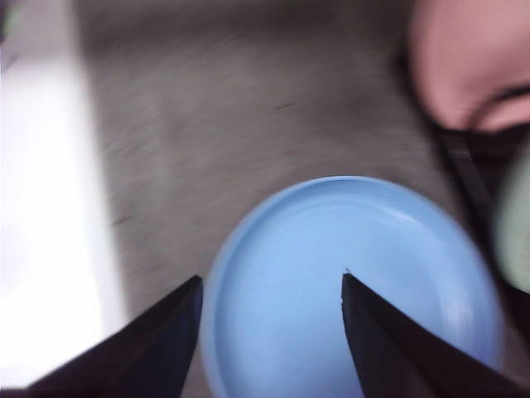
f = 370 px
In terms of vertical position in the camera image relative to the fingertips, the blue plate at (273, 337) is further down.
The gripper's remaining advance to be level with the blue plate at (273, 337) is 9.9 centimeters.
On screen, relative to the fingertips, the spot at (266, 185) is higher.
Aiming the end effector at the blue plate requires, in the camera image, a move down.
